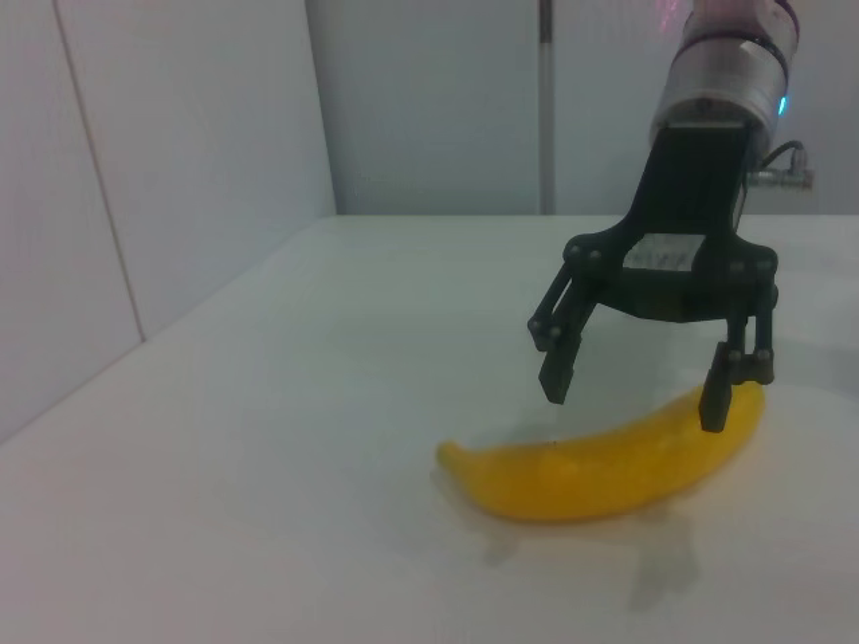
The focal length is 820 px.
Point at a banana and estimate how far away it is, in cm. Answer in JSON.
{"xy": [604, 475], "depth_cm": 38.9}
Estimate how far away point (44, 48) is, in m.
0.519
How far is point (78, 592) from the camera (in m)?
0.380
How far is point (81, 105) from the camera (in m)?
0.554
